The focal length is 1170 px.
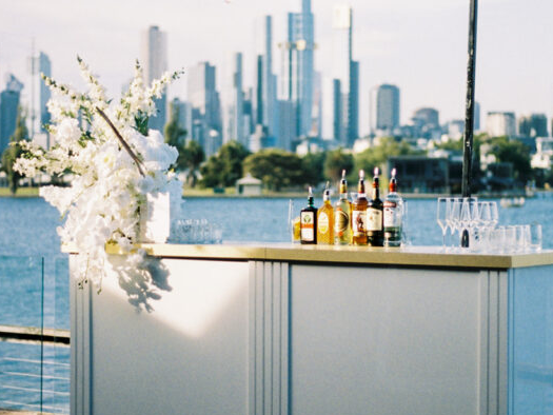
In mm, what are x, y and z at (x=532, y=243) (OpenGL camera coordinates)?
(913, -129, -4151)

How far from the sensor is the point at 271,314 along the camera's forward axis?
14.4 feet

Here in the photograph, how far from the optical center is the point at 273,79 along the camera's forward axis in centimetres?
4850

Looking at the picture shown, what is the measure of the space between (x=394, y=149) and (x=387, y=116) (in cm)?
500

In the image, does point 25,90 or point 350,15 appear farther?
point 350,15

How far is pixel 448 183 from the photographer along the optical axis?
129 ft

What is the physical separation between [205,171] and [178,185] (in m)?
41.9

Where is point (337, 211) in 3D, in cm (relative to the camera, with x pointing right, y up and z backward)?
(24, -1, -459)

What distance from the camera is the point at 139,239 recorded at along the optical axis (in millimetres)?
4776

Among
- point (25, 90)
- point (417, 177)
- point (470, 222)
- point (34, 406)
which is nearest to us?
point (470, 222)

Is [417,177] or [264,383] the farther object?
[417,177]

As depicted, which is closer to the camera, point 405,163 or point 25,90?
point 25,90

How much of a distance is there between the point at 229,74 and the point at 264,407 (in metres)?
48.2

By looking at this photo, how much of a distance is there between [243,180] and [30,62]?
38.1 feet

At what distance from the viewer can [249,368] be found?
4.43 meters

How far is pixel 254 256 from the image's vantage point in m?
4.40

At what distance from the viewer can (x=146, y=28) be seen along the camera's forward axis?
54836mm

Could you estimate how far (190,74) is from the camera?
50846 millimetres

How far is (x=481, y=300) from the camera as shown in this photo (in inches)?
154

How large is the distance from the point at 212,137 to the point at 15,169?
39.2 meters

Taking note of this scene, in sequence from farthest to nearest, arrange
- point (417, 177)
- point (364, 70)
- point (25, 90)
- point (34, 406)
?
point (364, 70) → point (417, 177) → point (25, 90) → point (34, 406)

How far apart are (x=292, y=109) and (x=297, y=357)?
135 feet

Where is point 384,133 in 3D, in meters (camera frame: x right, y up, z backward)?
(4.17, 2.86, -44.88)
